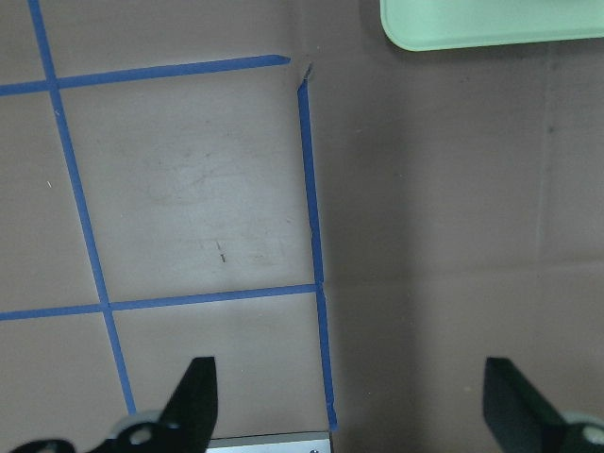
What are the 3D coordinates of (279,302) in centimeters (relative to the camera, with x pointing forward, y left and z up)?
(50.3, 3.4, -8.7)

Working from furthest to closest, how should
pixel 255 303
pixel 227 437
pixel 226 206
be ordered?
pixel 227 437 → pixel 255 303 → pixel 226 206

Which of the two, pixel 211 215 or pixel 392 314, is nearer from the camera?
pixel 211 215

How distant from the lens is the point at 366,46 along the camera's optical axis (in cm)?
42.4

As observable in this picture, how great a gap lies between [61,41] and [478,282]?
49.6 centimetres

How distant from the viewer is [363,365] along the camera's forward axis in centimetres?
52.8

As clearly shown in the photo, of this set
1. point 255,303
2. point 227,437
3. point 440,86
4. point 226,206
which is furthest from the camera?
point 227,437

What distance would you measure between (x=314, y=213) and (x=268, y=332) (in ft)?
0.503

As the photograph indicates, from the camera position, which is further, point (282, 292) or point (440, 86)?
point (282, 292)

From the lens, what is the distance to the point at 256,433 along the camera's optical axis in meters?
0.556

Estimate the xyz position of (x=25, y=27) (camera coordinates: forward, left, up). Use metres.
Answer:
(0.416, 0.269, 0.188)

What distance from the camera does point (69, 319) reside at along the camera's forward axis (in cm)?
50.7

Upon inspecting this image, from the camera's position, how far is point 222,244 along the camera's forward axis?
481 millimetres

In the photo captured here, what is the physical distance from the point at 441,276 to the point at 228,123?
0.283 meters

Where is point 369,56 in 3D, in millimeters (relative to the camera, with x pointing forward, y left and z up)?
(427, -58, 165)

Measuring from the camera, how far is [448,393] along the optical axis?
54.0 cm

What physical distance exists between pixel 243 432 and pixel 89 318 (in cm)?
23.5

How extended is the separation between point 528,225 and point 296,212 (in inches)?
9.90

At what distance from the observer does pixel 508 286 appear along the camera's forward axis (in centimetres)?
49.8

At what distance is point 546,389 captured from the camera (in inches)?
21.23

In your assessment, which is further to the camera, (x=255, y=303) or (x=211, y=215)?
(x=255, y=303)

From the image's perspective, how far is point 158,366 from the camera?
526 millimetres

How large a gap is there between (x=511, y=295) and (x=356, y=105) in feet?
0.912
